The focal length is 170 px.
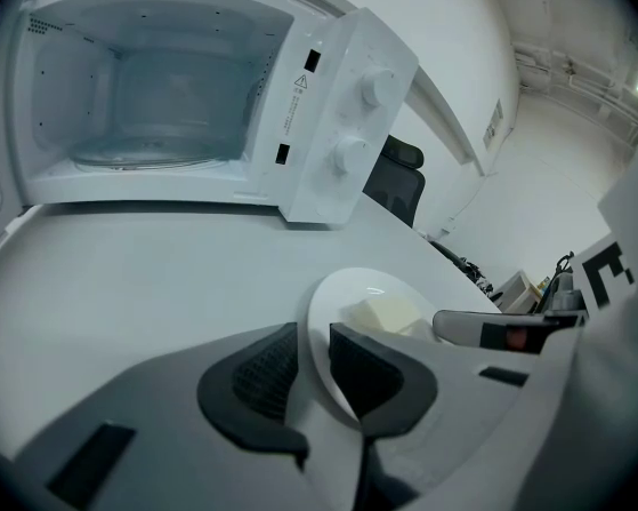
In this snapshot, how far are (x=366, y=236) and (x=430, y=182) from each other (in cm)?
172.2

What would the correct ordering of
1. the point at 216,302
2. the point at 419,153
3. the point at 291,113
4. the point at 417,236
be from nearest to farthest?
the point at 216,302
the point at 291,113
the point at 417,236
the point at 419,153

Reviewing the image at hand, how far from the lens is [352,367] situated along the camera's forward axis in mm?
87

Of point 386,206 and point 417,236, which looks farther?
point 386,206

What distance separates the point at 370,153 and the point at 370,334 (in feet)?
0.616

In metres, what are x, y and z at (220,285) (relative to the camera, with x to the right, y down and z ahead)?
(-0.076, 0.024, 0.123)

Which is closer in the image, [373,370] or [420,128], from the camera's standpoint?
[373,370]

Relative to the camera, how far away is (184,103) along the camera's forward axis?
21.7cm

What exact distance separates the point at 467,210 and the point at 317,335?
2.997 metres

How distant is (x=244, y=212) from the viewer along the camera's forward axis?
8.42 inches

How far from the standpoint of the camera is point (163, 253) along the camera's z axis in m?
0.119

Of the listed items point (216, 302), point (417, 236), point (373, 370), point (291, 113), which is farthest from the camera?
point (417, 236)

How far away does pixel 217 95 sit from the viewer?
238 millimetres

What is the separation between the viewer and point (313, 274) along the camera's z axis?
169mm

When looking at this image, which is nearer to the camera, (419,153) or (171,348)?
(171,348)

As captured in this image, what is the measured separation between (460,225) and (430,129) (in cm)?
175.1

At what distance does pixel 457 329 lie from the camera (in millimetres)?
118

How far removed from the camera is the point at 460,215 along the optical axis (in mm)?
2132

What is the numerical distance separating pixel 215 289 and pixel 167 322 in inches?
1.63

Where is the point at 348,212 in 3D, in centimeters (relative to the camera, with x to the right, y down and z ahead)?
(4.2, -6.0, 23.4)

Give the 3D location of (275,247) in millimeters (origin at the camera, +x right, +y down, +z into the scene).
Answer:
(-46, -8, 181)

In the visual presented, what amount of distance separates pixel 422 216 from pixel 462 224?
3.189 feet

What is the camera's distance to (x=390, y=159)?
3.007ft
